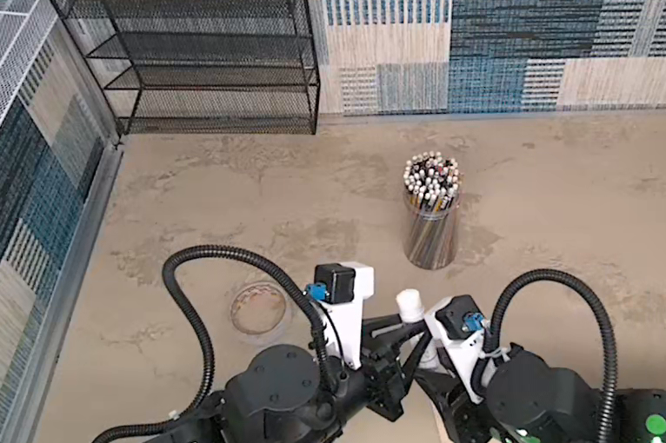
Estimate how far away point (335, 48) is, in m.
1.143
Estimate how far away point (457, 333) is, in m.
0.574
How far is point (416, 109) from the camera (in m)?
1.250
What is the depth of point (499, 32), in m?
1.128
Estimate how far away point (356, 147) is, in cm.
119.8
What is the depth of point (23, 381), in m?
0.973
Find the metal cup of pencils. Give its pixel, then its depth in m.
(431, 180), 0.890 m
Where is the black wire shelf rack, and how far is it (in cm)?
(178, 36), 111.5 cm
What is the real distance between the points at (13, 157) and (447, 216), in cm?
63.8
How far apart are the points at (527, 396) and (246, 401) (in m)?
0.210
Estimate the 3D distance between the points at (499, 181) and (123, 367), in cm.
65.8
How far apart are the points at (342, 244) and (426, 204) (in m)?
0.215
